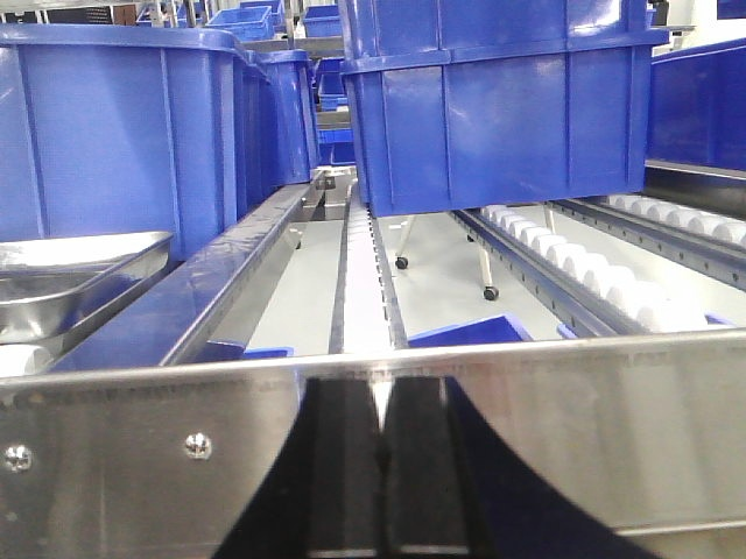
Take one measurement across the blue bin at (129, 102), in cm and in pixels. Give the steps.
True size ≈ 15.1 cm
Edges: (123, 231), (133, 27)
Apparent size = √((133 - 123)² + (231 - 27)²) = 204 px
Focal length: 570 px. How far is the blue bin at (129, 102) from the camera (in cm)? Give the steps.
Depth = focal length · true size / apparent size = 570 · 15.1 / 204 = 42.2 cm
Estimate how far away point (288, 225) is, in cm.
64.6
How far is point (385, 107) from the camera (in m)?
0.636
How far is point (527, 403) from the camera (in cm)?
20.0
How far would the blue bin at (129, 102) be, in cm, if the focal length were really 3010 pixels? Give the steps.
Depth = focal length · true size / apparent size = 3010 · 15.1 / 204 = 222.8 cm
